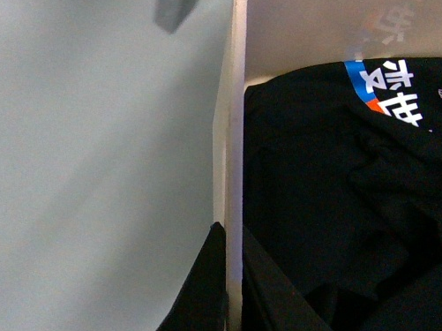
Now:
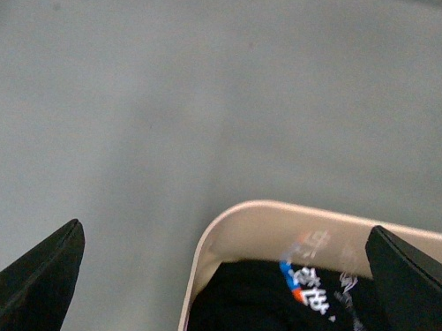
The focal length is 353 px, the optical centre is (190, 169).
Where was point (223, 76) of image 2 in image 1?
out of view
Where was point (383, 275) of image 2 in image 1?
on the gripper
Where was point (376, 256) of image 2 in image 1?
on the gripper
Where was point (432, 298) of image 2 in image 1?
on the gripper
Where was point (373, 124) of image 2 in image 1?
out of view
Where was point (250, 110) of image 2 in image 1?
out of view
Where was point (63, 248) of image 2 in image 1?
on the gripper
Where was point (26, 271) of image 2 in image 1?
on the gripper
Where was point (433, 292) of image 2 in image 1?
on the gripper
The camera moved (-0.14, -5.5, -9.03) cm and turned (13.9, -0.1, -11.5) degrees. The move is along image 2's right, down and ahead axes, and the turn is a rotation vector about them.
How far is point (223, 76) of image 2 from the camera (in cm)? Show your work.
Same point in image 1: out of view, so can't triangulate
Depth ~ 60.9 cm
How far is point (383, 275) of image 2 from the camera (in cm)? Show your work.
Same point in image 1: it moves with the camera, so can't triangulate
Depth ~ 9.4 cm
